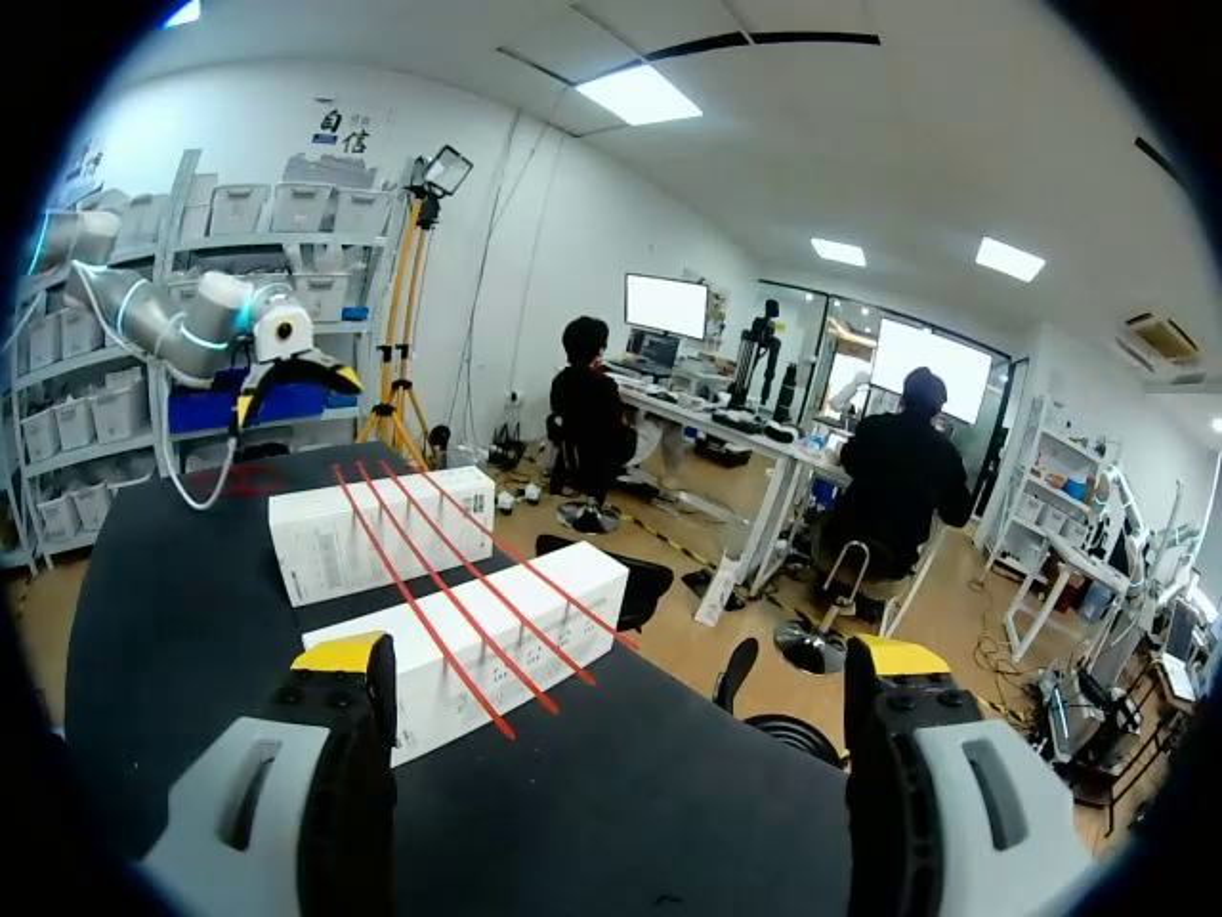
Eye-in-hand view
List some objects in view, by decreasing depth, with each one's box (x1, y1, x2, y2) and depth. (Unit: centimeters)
- computer monitor: [624, 273, 710, 340], 238.0 cm
- black office chair: [546, 415, 619, 535], 197.0 cm
- white storage bin: [294, 273, 349, 321], 129.7 cm
- white storage bin: [334, 189, 391, 235], 128.0 cm
- black office chair: [535, 533, 674, 632], 85.8 cm
- black office chair: [712, 638, 842, 768], 83.5 cm
- white box: [267, 466, 495, 608], 33.1 cm
- white box: [304, 543, 628, 766], 22.8 cm

